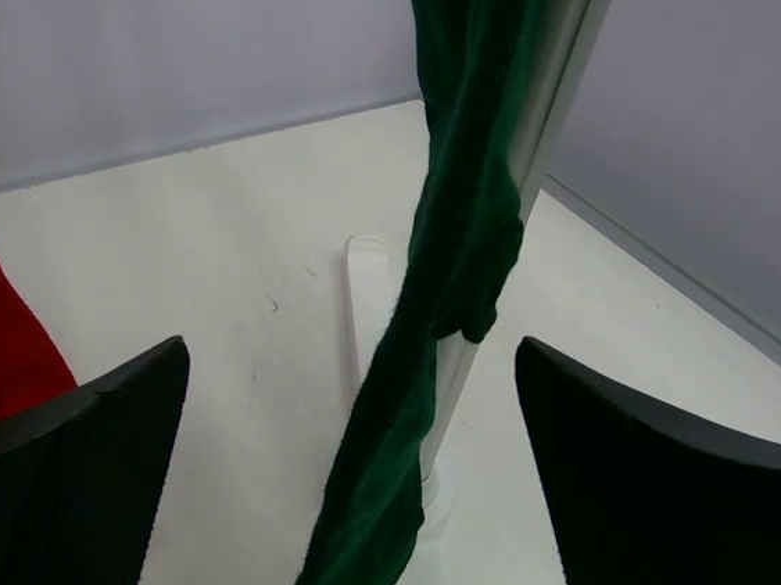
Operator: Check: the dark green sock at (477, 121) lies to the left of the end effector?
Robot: Nope.
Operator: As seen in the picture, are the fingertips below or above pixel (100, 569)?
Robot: Above.
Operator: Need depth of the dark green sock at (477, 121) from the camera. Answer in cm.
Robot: 9 cm.
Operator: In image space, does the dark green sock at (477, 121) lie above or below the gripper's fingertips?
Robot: Above.
